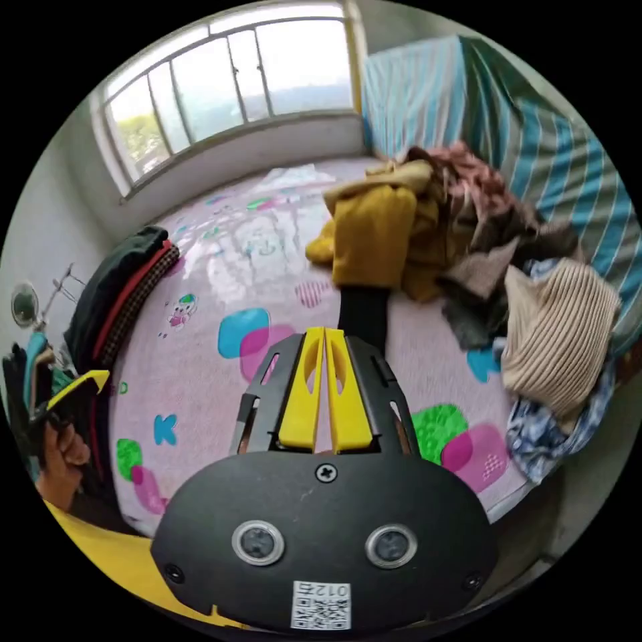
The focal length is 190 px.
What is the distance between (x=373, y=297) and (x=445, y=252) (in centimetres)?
23.8

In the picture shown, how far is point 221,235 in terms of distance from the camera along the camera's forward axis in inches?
26.58

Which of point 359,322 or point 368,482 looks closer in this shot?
point 368,482

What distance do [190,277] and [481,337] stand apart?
0.835 m

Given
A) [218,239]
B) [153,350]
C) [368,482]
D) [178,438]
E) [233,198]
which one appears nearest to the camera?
[368,482]

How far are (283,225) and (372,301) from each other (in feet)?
1.541

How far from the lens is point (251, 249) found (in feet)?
1.832

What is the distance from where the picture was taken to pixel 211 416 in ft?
0.952

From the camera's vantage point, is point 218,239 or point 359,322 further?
point 218,239

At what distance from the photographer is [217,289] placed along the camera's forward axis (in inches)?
18.83

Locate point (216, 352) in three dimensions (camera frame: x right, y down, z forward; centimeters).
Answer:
(-22.5, 5.7, 36.5)

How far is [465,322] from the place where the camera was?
314 mm

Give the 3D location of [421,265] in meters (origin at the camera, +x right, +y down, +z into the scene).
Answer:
(0.248, -0.147, 0.402)

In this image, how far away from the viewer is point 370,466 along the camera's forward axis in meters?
0.045

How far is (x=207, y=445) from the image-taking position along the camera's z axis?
260mm

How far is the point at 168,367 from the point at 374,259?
0.534m

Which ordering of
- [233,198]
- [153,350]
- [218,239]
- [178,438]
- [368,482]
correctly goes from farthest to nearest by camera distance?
[233,198], [218,239], [153,350], [178,438], [368,482]

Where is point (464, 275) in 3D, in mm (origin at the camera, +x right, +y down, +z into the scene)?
(304, -106, 315)

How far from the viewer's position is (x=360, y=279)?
388 mm

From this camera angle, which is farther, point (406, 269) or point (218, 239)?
point (218, 239)

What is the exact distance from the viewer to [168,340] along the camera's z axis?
0.405 metres

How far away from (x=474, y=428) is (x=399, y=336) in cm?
21.6

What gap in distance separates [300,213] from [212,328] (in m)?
0.544
